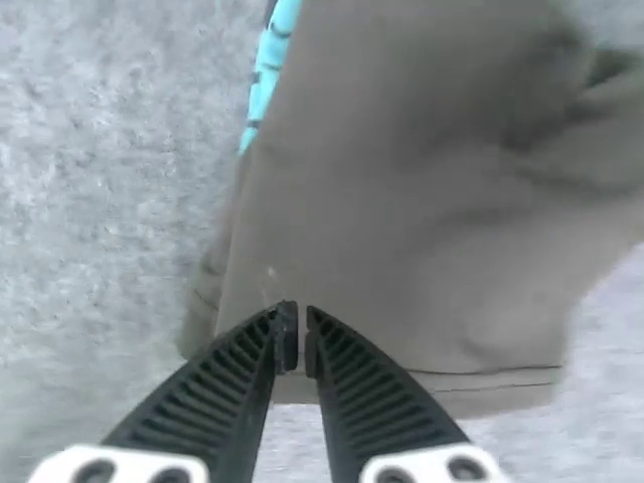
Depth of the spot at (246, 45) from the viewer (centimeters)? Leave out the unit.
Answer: 18.2
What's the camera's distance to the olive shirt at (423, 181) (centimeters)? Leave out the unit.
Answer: 18.7
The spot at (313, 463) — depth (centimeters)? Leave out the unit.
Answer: 25.2
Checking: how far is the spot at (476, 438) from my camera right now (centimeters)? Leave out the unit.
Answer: 25.7
